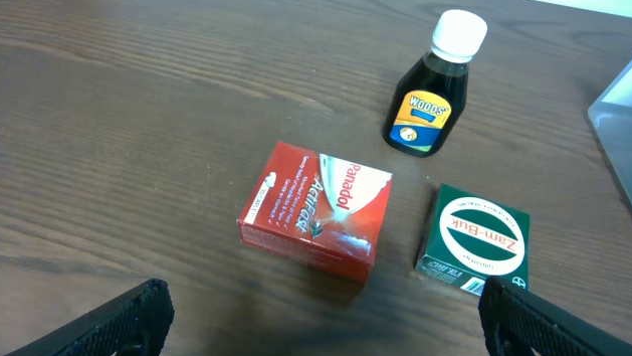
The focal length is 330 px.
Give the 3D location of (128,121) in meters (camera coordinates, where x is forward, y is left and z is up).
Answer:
(0.279, 0.161, 0.049)

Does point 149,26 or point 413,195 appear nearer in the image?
point 413,195

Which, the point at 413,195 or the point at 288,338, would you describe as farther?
the point at 413,195

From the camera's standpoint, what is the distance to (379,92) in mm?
332

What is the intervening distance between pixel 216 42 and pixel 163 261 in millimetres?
251

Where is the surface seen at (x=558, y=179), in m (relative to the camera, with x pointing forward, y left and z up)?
(0.281, -0.212, -0.001)

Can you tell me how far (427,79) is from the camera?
0.23 meters

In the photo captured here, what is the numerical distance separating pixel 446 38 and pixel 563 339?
19.0 centimetres

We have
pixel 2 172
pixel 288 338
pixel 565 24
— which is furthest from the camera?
pixel 565 24

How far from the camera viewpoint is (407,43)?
0.39 meters

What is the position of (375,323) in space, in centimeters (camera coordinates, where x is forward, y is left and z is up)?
(19.8, -3.6, -8.9)

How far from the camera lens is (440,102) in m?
0.23

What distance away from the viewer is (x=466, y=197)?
0.23 m

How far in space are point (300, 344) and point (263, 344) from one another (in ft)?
0.07

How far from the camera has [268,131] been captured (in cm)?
28.6

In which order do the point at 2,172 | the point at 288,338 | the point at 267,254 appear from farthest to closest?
the point at 2,172 → the point at 267,254 → the point at 288,338

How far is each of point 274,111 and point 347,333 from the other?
197 mm

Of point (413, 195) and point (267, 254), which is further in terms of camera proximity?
point (413, 195)

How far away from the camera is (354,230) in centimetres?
20.1

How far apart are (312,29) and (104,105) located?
24.0 centimetres

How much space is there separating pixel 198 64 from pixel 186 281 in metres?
0.22

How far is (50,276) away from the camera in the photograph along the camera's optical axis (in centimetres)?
19.9

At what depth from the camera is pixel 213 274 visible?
8.19 inches
